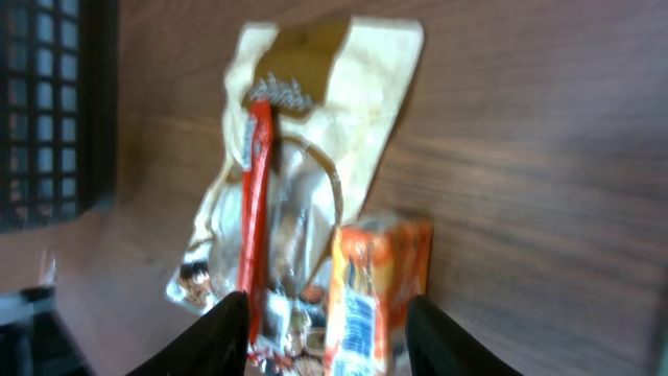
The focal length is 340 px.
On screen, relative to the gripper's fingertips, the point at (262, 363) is lower.
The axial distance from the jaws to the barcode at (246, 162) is 0.12 m.
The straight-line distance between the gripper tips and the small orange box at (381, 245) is 0.05 m.
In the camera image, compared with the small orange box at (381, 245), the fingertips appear lower.
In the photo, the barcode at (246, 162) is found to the left of the gripper.
